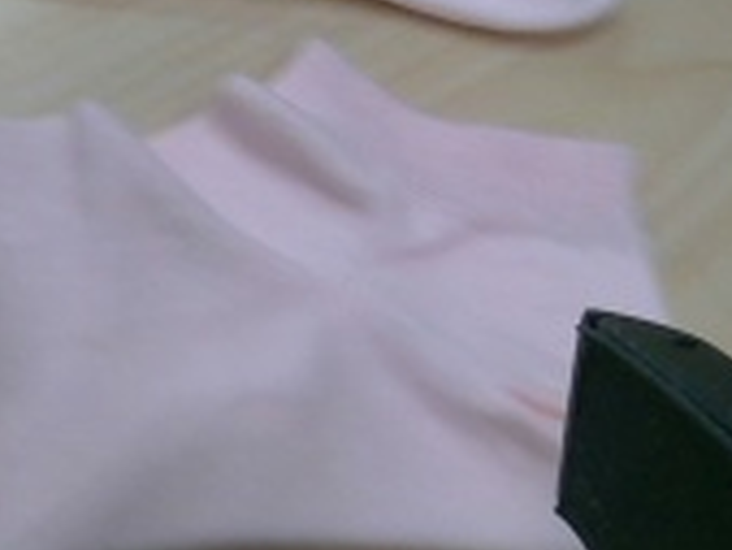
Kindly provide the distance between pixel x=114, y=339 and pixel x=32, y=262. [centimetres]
I get 2.0 cm.

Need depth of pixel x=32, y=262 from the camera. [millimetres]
Somewhere near 149 mm.

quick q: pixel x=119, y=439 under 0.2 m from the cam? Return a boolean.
True

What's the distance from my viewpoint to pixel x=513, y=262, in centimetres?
The camera is 16.8 cm from pixel x=513, y=262.

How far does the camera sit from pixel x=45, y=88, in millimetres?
The camera is 169 mm from pixel x=45, y=88.

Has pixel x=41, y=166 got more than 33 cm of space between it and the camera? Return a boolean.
False

